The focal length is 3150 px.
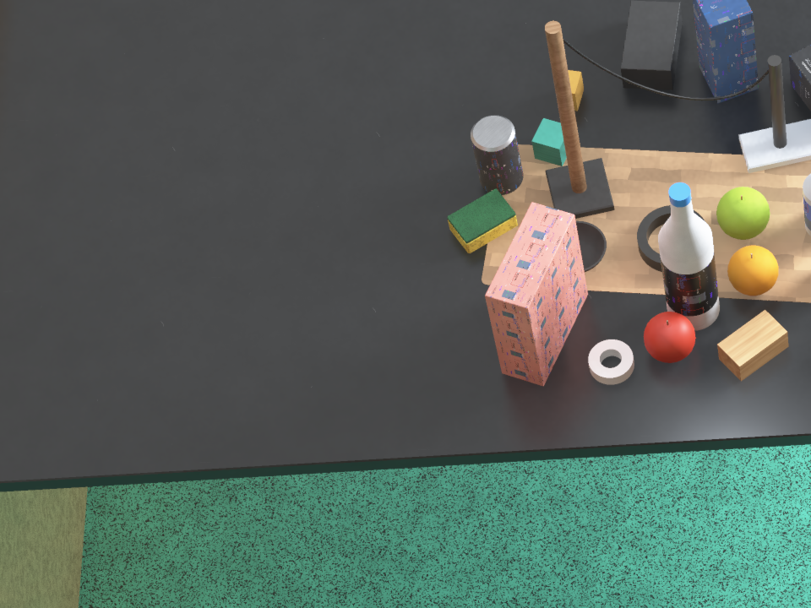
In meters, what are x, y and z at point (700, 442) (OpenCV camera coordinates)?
(0.417, 0.195, 4.455)

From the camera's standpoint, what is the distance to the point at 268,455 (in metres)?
4.54

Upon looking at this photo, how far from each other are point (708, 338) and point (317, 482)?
1.24 m

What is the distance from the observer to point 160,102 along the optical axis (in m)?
4.91

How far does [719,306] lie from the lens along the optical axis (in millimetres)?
4559

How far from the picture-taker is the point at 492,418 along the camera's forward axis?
4.52 meters

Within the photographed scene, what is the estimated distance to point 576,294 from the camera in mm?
4557

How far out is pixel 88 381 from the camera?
465.2 cm

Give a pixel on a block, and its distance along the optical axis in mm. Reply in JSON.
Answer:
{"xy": [753, 345], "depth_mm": 4478}

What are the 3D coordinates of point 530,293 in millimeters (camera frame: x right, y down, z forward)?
(173, -15, 4375)

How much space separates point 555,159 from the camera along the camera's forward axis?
4.73 m

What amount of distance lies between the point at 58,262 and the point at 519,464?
112.6cm

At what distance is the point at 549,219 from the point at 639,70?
0.42 metres

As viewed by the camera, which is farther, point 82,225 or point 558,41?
point 82,225

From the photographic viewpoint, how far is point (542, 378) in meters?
4.52

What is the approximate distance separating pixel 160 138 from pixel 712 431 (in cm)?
101.2

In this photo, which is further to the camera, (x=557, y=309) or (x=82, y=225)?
(x=82, y=225)

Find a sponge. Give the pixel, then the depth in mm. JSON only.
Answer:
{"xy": [482, 220], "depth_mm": 4666}
